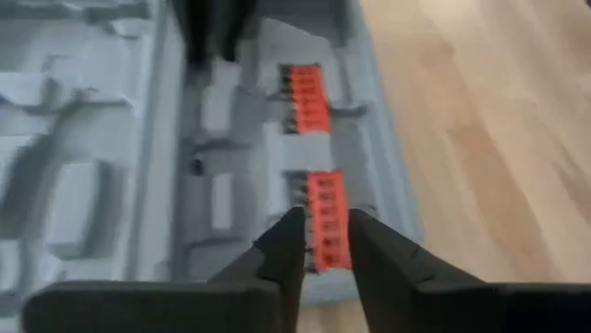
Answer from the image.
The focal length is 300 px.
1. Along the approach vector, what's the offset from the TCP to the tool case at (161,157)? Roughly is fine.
0.06 m
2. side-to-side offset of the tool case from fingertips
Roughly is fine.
left 0.09 m
